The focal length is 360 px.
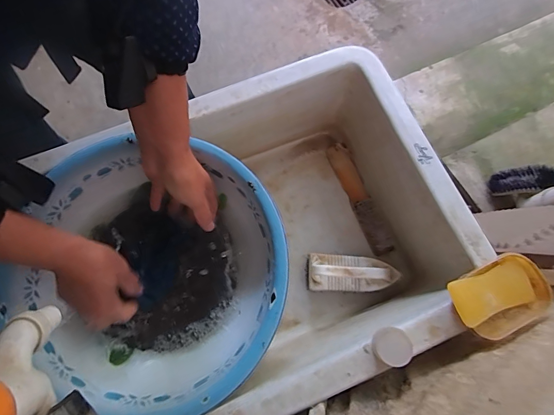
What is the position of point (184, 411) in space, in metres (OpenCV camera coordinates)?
(-0.108, 0.232, 0.435)

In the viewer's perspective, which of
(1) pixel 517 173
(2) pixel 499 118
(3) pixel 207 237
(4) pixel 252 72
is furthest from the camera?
(4) pixel 252 72

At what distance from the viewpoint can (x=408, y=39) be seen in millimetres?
1406

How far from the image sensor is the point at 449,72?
1.190m

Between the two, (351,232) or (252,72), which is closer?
(351,232)

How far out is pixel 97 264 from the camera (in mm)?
434

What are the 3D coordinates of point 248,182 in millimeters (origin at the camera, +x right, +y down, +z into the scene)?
(-39, -34, 474)

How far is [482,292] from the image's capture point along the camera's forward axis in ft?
1.397

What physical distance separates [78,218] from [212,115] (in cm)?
24.9

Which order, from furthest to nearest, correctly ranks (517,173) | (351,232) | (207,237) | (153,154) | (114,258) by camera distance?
(517,173) > (351,232) > (207,237) > (114,258) > (153,154)

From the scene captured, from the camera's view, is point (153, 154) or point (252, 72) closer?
point (153, 154)

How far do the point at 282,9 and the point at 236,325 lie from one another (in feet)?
4.339

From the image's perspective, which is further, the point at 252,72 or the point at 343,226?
the point at 252,72

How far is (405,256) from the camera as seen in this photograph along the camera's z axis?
0.629m

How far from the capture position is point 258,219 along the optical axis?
49.8cm

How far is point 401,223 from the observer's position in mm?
598

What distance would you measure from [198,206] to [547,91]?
124.1 cm

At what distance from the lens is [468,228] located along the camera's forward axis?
47.0 cm

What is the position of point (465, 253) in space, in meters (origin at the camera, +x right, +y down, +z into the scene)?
(0.232, 0.054, 0.469)

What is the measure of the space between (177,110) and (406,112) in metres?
0.314

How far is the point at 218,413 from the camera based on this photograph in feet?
1.376

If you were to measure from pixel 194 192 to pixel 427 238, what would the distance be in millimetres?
337

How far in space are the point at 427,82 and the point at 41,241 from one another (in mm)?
1179
